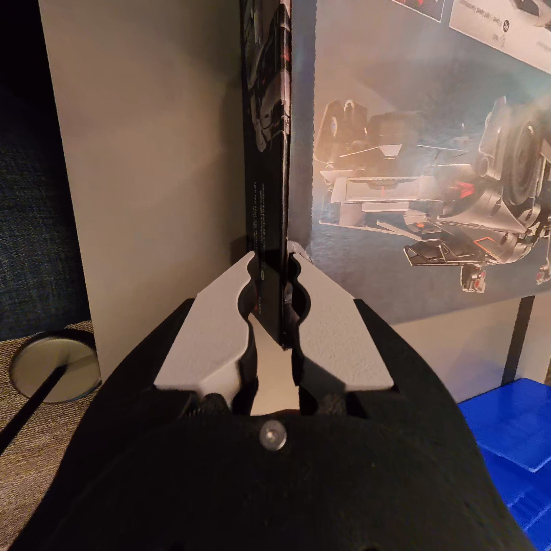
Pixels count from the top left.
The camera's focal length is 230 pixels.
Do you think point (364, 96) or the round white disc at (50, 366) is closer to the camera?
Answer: point (364, 96)
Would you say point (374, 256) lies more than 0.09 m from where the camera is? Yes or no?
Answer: yes
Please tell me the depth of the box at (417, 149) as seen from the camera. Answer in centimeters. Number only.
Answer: 14.7
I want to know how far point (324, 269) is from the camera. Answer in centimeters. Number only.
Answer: 13.7
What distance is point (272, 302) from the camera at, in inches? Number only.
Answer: 5.5
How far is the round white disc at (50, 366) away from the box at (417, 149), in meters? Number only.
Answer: 1.020
